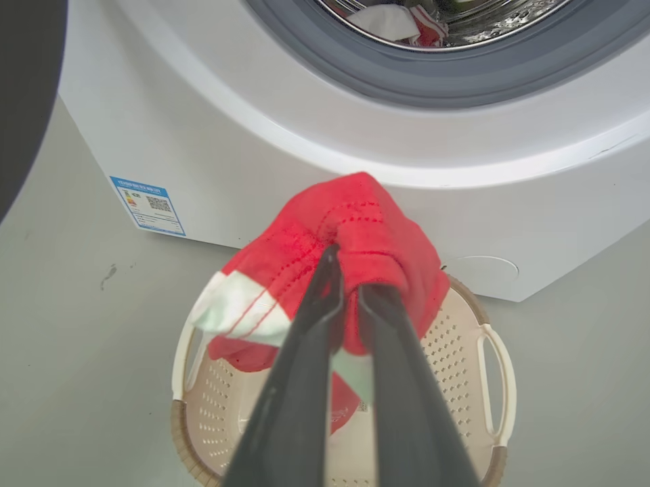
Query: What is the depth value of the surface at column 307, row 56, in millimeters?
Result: Around 275 mm
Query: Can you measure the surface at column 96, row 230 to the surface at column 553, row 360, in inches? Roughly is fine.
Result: Around 30 in
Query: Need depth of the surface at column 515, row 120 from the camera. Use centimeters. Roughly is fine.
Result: Around 28 cm
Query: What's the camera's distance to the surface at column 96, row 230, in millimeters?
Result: Around 557 mm
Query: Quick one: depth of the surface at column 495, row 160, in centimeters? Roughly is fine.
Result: Around 32 cm
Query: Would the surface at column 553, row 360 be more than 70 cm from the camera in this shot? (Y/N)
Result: N
